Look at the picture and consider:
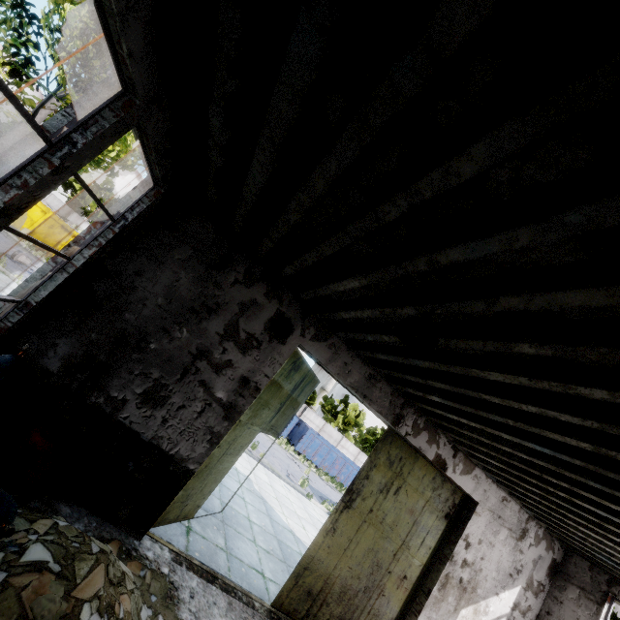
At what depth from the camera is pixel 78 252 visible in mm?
4219

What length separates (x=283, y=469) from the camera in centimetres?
1716

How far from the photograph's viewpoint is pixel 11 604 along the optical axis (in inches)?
93.7

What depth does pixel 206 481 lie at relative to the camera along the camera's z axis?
5902 millimetres

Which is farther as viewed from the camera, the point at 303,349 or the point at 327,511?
the point at 327,511

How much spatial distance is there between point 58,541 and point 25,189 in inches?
126

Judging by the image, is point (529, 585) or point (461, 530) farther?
point (529, 585)

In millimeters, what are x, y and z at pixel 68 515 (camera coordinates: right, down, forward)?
(-3268, 2783, 4191)

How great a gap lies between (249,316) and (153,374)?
1.75m

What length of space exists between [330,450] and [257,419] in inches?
921

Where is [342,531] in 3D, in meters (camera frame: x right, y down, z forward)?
(0.64, 4.37, 6.12)

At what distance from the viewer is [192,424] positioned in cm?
503

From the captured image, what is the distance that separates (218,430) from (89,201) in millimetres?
36149

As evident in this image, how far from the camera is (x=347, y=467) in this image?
27.7m

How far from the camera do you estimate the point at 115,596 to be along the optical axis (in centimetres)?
305

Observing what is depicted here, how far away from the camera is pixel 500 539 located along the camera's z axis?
23.2ft

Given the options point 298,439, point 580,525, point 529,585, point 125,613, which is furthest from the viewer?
point 298,439

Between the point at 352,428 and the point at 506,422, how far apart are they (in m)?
34.4

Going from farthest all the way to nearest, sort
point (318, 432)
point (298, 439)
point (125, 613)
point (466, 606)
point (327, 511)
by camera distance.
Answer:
point (318, 432)
point (298, 439)
point (327, 511)
point (466, 606)
point (125, 613)

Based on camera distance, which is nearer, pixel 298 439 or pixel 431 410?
pixel 431 410

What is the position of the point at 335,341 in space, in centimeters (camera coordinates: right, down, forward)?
(49, 60, 594)

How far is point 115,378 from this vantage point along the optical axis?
185 inches

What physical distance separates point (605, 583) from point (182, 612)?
8995 millimetres
